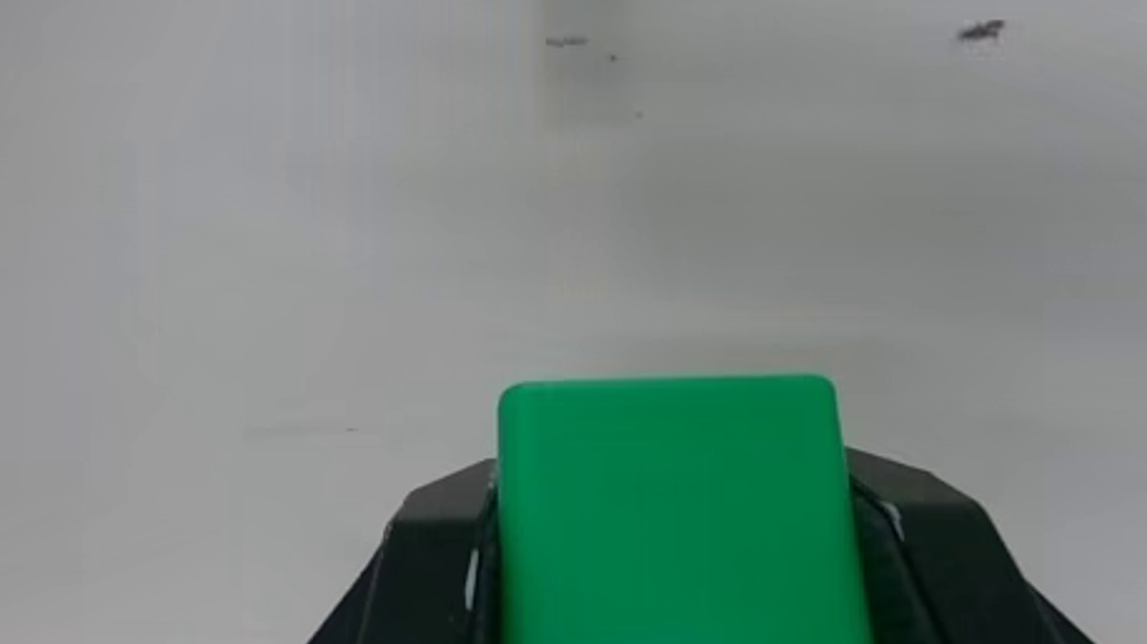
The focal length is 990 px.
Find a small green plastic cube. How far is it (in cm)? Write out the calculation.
Location: (682, 567)
Edges: (505, 558), (858, 546)
Size in pixels = √((858 - 505)² + (558 - 546)²) = 353 px
Actual size ≈ 2.7 cm
Depth = focal length × actual size / size in pixels = 990 × 2.7 / 353 = 7.6 cm
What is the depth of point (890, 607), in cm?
7.2
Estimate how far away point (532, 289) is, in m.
0.12
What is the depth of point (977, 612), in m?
0.07
